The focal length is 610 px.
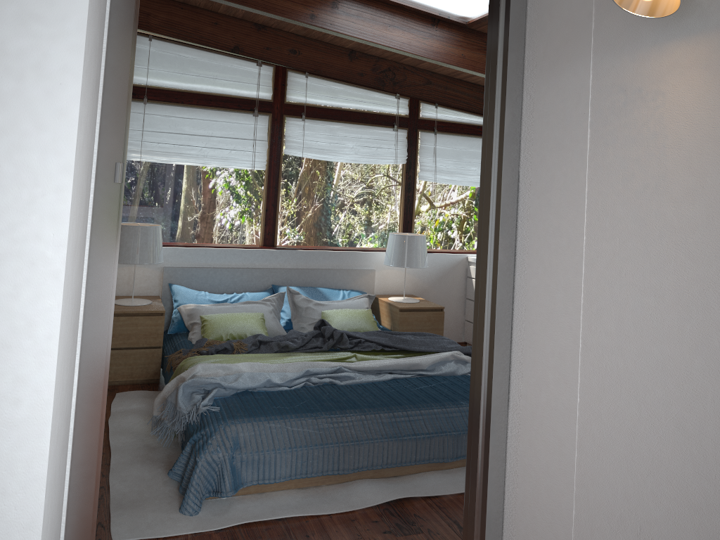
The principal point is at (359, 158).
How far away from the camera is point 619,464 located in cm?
114

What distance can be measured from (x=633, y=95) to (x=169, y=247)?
4.46 meters

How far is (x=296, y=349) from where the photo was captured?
4047mm

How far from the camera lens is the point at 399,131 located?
19.6ft

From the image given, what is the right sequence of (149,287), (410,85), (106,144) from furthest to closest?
(410,85)
(149,287)
(106,144)

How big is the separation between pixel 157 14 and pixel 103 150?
442 centimetres

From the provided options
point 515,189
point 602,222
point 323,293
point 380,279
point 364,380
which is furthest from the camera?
point 380,279

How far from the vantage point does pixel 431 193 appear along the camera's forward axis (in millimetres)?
6101

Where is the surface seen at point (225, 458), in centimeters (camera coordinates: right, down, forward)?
(-61, 135, 276)

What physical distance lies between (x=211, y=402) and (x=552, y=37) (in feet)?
8.74

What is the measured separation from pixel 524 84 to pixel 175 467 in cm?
247

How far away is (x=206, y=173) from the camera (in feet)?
17.4

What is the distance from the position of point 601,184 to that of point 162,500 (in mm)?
2484

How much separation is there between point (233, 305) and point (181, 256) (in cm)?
70

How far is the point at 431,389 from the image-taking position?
3.64 m

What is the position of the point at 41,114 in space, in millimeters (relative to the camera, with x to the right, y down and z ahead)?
(-299, -41, 577)

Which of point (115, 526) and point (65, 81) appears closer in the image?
point (65, 81)

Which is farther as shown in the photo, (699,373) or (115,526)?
(115,526)

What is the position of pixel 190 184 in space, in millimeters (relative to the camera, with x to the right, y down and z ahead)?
(-1444, 221, 5238)

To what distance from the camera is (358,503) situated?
2820mm

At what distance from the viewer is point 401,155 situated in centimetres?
594

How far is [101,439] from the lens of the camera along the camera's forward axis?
116 cm

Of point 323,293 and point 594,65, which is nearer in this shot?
point 594,65
